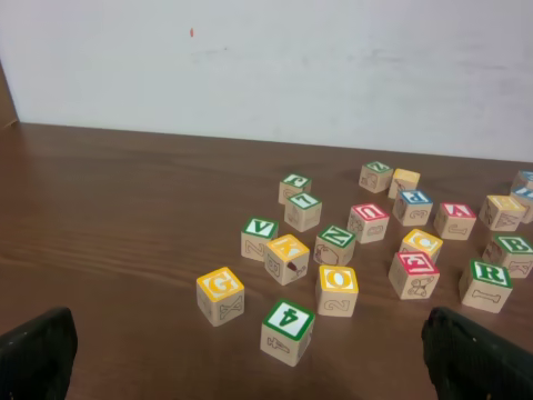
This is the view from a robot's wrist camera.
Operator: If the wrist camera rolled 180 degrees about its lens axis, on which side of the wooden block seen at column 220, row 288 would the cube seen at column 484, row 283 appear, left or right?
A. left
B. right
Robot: A.
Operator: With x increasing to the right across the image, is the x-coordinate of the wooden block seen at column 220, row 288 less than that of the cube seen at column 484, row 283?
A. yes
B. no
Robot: A.
